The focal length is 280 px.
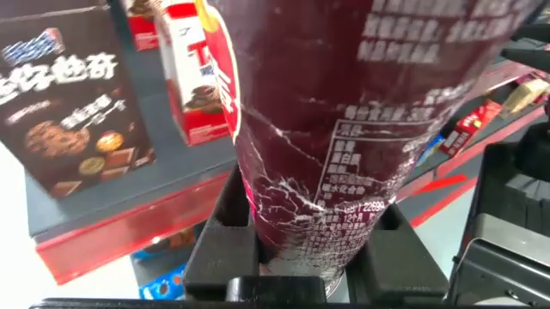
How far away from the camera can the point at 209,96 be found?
265mm
